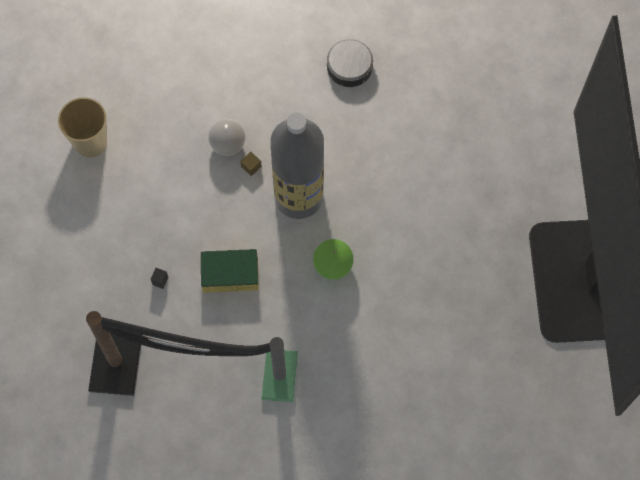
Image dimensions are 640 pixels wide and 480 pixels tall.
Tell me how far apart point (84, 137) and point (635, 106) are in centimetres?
100.7

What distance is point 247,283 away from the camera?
7.677 ft

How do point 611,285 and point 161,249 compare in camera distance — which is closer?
point 611,285

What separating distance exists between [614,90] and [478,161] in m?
0.44

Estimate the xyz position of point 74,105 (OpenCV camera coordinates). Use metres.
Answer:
(-0.432, -0.237, 2.406)

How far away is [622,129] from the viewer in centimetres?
202.9

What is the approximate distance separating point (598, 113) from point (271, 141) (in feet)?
1.73

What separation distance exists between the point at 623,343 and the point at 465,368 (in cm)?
32.4

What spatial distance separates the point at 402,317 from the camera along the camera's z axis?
2360 millimetres

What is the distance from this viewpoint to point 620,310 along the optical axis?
210.4 cm

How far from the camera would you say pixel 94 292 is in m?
2.38

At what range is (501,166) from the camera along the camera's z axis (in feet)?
8.07

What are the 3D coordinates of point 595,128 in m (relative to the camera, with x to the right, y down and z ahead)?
(0.444, -0.180, 2.203)

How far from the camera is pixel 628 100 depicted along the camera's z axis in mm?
2004

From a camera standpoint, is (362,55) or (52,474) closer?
(52,474)

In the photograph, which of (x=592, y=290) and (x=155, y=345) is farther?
(x=592, y=290)

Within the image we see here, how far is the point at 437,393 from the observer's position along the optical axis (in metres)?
2.31
